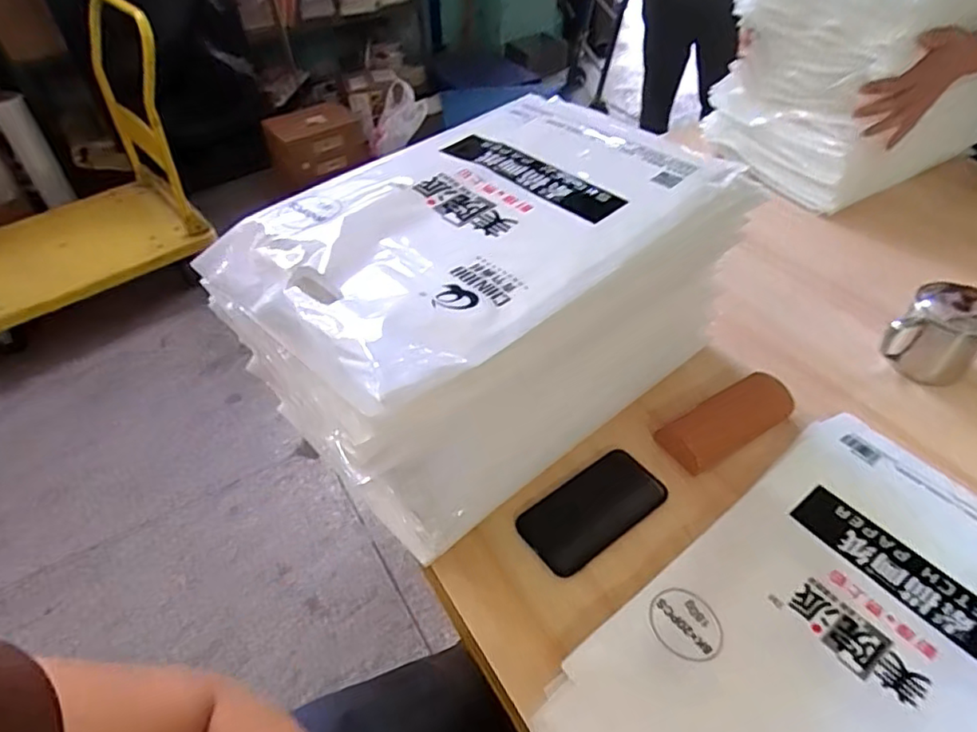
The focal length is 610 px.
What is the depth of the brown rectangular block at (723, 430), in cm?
67.7
